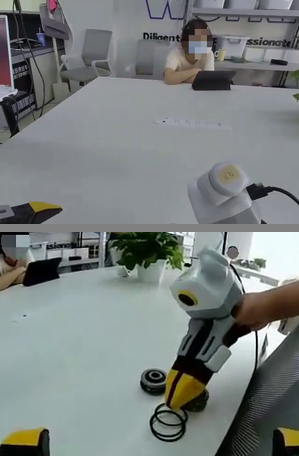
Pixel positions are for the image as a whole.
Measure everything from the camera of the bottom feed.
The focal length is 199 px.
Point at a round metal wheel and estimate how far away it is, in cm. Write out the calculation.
Pixel: (154, 381)
Opposite edges: (152, 368), (152, 394)
Apparent size = 394 - 368 = 26 px
Real size: about 3.9 cm
Distance from the camera = focal length * real size / apparent size = 199 * 3.9 / 26 = 29.9 cm
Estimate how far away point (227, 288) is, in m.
0.23
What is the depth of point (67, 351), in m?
0.35
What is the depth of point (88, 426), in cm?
21.8
